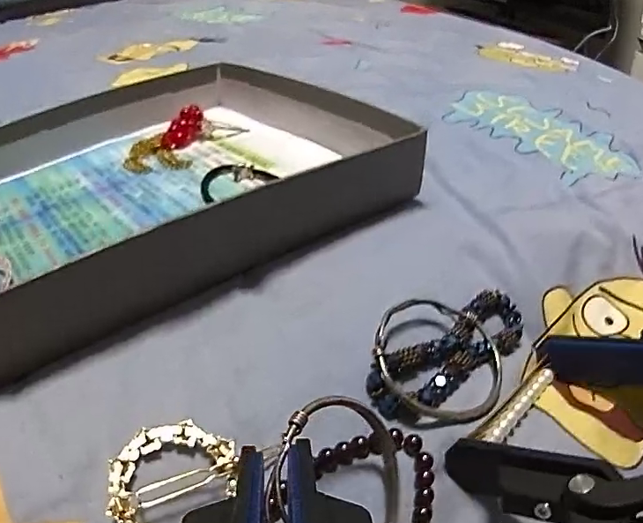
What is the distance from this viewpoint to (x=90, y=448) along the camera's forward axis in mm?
144

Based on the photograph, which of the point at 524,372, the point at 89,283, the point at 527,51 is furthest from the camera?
the point at 527,51

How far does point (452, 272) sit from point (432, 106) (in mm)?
236

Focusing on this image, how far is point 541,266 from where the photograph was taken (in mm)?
233

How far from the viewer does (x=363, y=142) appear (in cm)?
29.6

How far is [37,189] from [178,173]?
0.085m

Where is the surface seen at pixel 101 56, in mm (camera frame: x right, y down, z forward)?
(-250, -247, 569)

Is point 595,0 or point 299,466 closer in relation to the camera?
point 299,466

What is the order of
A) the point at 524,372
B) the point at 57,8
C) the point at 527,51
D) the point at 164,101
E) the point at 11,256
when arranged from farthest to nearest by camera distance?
the point at 57,8 > the point at 527,51 > the point at 164,101 > the point at 11,256 > the point at 524,372

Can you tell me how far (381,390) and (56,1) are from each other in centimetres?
117.8

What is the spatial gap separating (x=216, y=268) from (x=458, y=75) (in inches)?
16.14

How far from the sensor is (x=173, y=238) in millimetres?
182

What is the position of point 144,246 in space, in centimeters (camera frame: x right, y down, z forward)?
(-5.9, -0.6, 17.6)

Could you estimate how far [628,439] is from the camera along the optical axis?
17.1 centimetres

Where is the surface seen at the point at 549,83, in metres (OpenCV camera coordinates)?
(0.252, -0.202, 0.543)

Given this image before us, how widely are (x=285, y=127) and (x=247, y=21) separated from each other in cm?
48.5

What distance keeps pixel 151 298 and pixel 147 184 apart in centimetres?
11.9

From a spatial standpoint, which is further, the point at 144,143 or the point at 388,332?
the point at 144,143

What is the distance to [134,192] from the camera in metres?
0.278

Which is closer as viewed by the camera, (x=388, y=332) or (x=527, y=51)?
(x=388, y=332)

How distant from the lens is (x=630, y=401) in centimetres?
18.4

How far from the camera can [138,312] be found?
18.6cm

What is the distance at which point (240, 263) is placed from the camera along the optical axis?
0.695 ft
